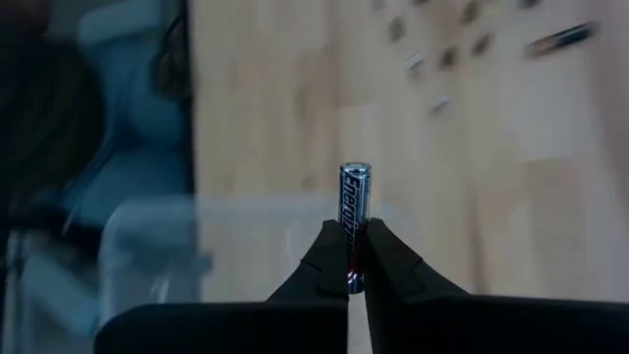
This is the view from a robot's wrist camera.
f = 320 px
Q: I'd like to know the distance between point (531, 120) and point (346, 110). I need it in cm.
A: My estimate is 18.4 cm.
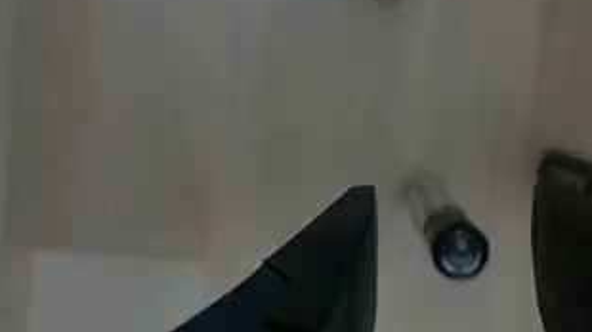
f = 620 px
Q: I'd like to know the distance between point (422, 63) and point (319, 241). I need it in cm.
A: My estimate is 7.1 cm.
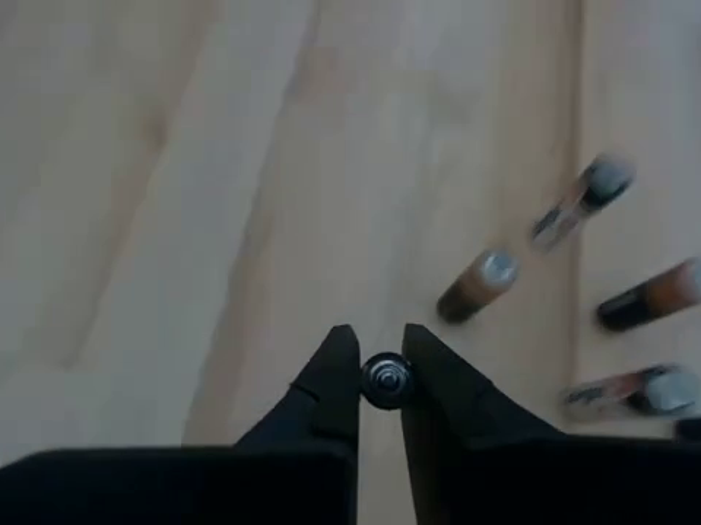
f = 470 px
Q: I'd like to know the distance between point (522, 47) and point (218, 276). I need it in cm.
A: My estimate is 18.8 cm.
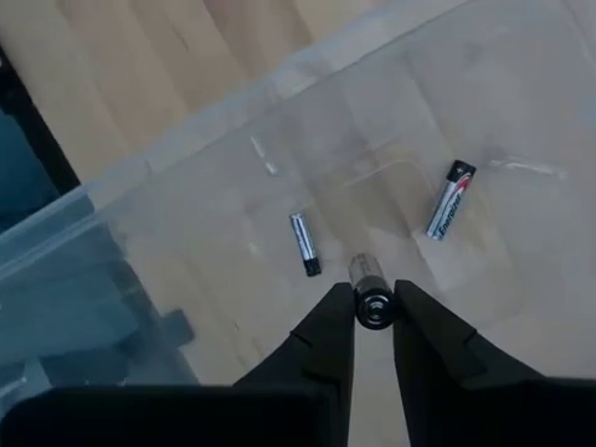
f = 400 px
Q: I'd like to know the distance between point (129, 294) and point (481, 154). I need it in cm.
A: My estimate is 26.7 cm.
